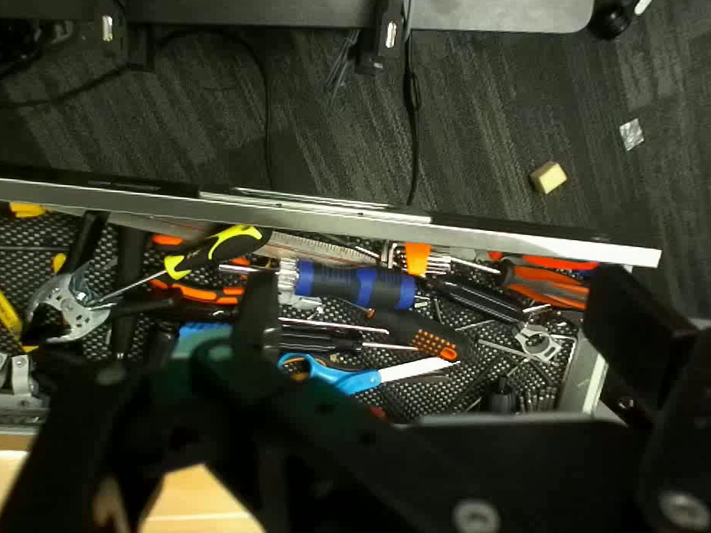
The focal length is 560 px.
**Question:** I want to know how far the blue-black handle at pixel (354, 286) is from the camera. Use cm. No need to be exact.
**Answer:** I'd say 53 cm.

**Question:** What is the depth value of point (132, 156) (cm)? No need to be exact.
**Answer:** 121 cm, roughly.

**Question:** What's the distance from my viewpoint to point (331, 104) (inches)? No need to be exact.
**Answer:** That's 49 in.

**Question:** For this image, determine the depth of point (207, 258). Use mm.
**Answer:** About 483 mm.

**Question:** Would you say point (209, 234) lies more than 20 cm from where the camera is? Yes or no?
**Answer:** Yes.

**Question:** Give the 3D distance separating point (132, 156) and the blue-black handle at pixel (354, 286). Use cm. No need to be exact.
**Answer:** Estimated: 87 cm.

